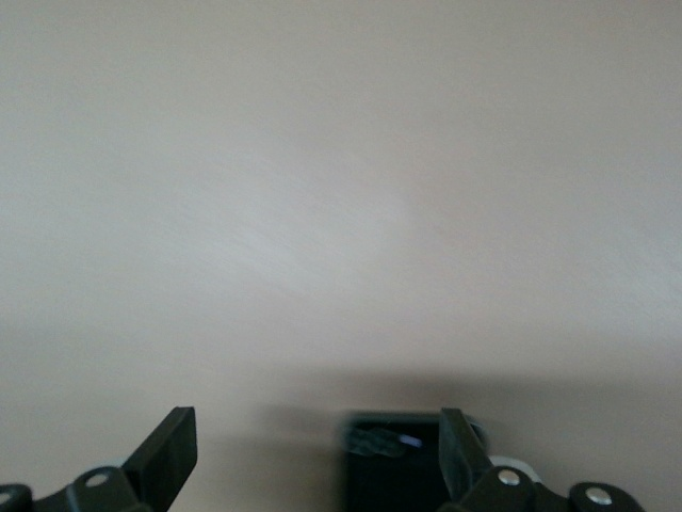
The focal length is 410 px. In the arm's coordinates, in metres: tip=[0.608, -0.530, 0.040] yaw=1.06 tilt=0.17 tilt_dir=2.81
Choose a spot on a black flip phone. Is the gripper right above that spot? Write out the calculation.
Black flip phone: at (389, 469)
Spot straight below the gripper: (328, 386)
Error right in the picture ~ 0.030 m
Error up in the picture ~ -0.037 m
Picture right, in the arm's axes = (cos(yaw), sin(yaw)) = (cos(1.06), sin(1.06)) = (0.489, 0.872)
Picture up, in the arm's axes = (-sin(yaw), cos(yaw)) = (-0.872, 0.489)
Move = error right * picture right + error up * picture up = 0.030 * (0.489, 0.872) + (-0.037) * (-0.872, 0.489) = (0.047, 0.008) m
New position = tip + move = (0.608, -0.530) + (0.047, 0.008) = (0.655, -0.522) m
Length of the move = sqrt(0.047**2 + 0.008**2) = 0.048 m
Lined up (within 0.02 m)? 0.048 >= 0.02, so no
